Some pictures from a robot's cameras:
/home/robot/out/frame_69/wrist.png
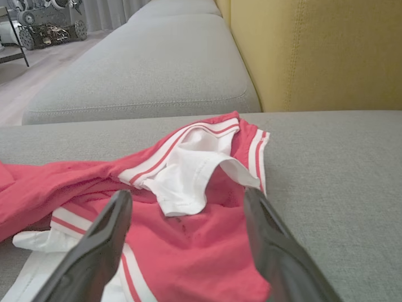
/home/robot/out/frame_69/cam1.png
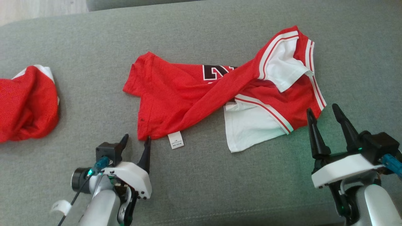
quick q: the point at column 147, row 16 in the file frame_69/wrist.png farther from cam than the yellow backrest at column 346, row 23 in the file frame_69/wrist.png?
yes

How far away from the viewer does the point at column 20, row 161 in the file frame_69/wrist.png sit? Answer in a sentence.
Judging by eye, the point at column 20, row 161 in the file frame_69/wrist.png is 33.9 cm from the camera.

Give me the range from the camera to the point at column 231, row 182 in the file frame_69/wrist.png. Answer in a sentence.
Seen from the camera, the point at column 231, row 182 in the file frame_69/wrist.png lies at a depth of 23.0 cm.

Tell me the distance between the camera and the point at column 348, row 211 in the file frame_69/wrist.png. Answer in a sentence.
Seen from the camera, the point at column 348, row 211 in the file frame_69/wrist.png lies at a depth of 24.6 cm.

